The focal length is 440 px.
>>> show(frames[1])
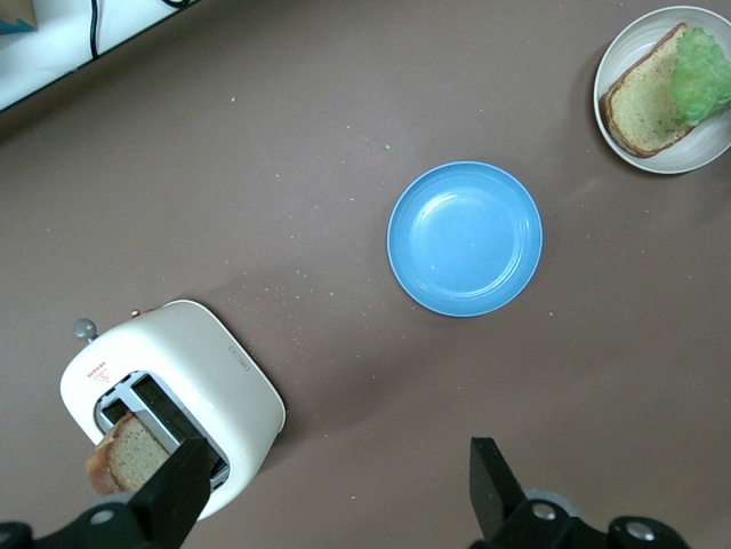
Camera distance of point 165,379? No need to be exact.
approximately 45 centimeters
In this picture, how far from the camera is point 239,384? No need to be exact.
approximately 53 centimeters
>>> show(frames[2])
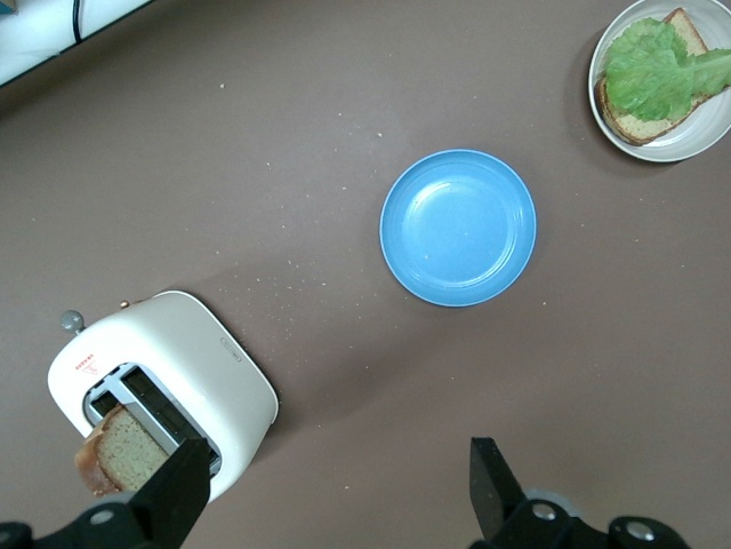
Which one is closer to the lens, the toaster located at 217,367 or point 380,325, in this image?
the toaster located at 217,367
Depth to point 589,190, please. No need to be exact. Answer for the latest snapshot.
approximately 58 centimeters
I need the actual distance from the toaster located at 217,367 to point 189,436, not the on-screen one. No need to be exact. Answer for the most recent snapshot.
approximately 8 centimeters
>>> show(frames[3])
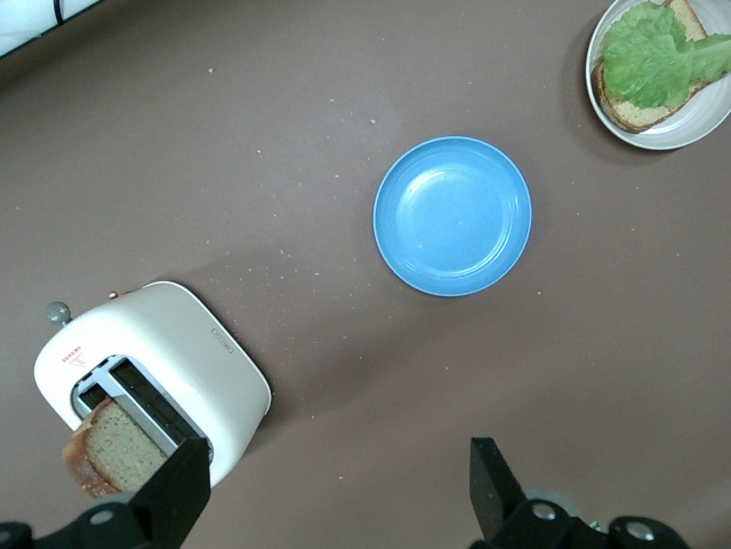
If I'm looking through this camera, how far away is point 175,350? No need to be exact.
approximately 46 centimeters
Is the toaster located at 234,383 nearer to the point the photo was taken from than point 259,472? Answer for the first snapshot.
yes
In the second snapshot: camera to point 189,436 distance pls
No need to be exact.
approximately 46 centimeters
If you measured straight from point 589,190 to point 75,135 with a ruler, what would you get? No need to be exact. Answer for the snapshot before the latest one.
approximately 67 centimeters
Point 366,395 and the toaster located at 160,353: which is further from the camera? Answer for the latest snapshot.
point 366,395
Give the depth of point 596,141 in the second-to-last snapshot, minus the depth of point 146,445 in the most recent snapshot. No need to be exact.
12 centimeters
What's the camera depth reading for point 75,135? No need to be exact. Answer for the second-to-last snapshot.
approximately 56 centimeters
